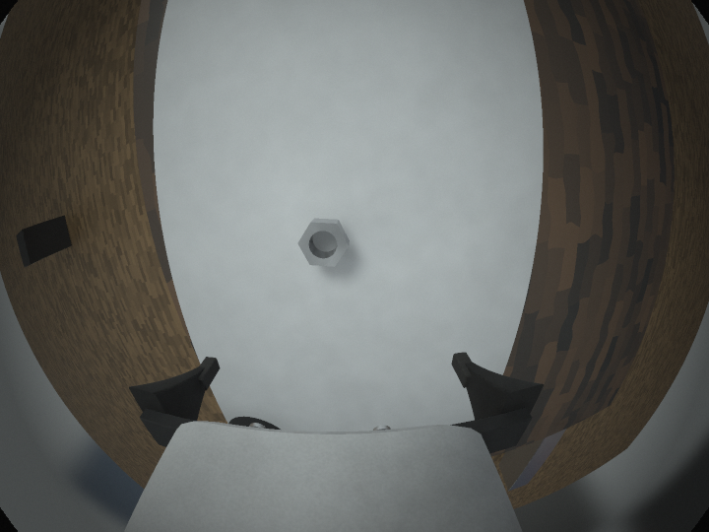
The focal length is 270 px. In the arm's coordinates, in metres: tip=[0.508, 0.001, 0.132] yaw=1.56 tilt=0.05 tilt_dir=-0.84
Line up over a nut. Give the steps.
Nut: pixel (322, 255)
Going straight down, the gripper lands at: (343, 275)
Offset right in the image ≈ -0.015 m
Offset up in the image ≈ 0.020 m
Image right, in the arm's axes = (cos(yaw), sin(yaw)) = (cos(1.56), sin(1.56)) = (0.011, 1.000)
Image up, in the arm's axes = (-sin(yaw), cos(yaw)) = (-1.000, 0.011)
Move = offset right × image right + offset up × image up = -0.015 × (0.011, 1.000) + 0.020 × (-1.000, 0.011) = (-0.020, -0.015) m
Goal = tip + move = (0.508, 0.001) + (-0.020, -0.015) = (0.488, -0.014) m
Length of the move = √((-0.020)² + (-0.015)²) = 0.025 m
Already lined up (within 0.02 m)? 0.025 ≥ 0.02, so no
